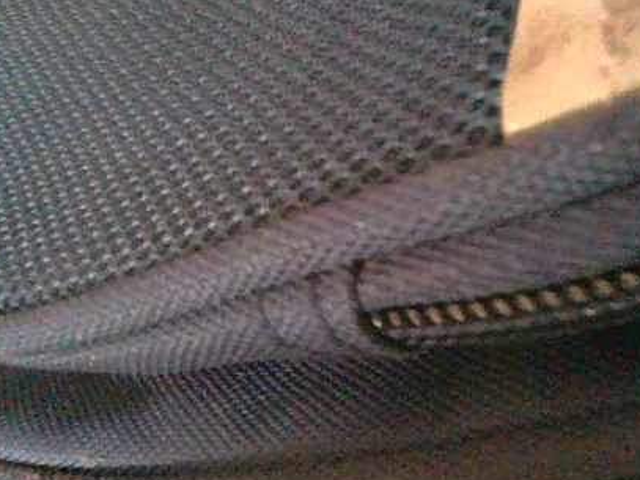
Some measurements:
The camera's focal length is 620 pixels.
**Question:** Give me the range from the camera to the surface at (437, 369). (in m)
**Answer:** roughly 0.073 m

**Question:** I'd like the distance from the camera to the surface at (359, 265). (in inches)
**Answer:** roughly 2.8 in

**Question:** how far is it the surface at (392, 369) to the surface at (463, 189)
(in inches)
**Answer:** roughly 1.0 in

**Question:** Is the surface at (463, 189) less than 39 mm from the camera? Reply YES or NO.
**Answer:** NO

